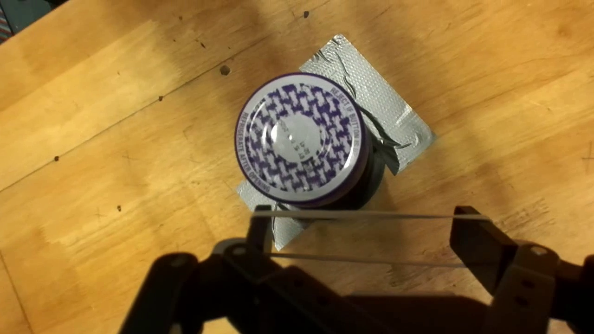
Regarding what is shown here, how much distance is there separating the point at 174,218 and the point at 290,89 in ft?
0.67

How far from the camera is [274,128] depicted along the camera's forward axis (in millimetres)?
165

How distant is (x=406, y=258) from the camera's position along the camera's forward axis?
0.924 feet

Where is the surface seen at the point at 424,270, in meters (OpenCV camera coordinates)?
(0.103, 0.083, 0.279)

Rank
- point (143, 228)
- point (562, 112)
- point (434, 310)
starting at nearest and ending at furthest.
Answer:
point (434, 310), point (562, 112), point (143, 228)

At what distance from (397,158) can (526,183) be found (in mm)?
100

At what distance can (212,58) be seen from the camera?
0.32 metres

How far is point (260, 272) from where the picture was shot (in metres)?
0.10

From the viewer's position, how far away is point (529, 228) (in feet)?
0.87

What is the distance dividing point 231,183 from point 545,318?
26.2 centimetres

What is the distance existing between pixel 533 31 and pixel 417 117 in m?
0.11

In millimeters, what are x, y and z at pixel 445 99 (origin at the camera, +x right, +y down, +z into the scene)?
(120, -57, 280)

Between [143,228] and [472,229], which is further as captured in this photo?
[143,228]

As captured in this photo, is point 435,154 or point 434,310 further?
point 435,154

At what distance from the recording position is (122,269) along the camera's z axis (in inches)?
12.58

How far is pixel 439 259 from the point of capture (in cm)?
27.7

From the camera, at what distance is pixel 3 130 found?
0.35 metres
